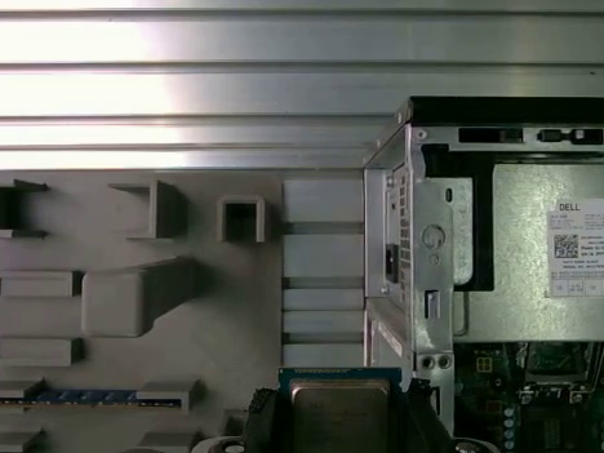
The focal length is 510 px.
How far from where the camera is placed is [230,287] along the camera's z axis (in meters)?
0.369

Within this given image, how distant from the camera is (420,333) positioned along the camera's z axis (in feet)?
0.664

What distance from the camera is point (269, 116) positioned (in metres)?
0.377

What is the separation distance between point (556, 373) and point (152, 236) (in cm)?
28.9

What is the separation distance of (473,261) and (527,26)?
0.846 feet

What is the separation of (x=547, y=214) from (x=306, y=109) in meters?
0.207

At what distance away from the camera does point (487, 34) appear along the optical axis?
0.376m

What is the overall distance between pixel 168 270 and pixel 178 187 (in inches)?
3.45

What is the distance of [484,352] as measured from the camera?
0.352 metres

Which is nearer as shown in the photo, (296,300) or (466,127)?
(466,127)

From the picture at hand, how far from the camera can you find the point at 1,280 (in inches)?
14.23

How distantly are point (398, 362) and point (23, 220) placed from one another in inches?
11.35

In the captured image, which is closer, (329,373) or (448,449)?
(448,449)

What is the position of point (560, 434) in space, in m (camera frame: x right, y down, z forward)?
(0.180, 0.144, 0.354)

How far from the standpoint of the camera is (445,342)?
203 millimetres

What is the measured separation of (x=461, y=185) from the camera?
20.4 centimetres

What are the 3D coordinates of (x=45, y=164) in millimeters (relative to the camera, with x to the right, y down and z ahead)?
(-190, -46, 379)

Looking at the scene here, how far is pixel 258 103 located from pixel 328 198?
87 mm

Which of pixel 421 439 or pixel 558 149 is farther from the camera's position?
pixel 558 149

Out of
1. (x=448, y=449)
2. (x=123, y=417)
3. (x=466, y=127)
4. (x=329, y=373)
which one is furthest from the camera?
(x=123, y=417)

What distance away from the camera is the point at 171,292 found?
301mm

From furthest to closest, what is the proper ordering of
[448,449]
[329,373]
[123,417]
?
[123,417]
[329,373]
[448,449]

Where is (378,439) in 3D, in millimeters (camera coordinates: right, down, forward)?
(23, 62, 151)
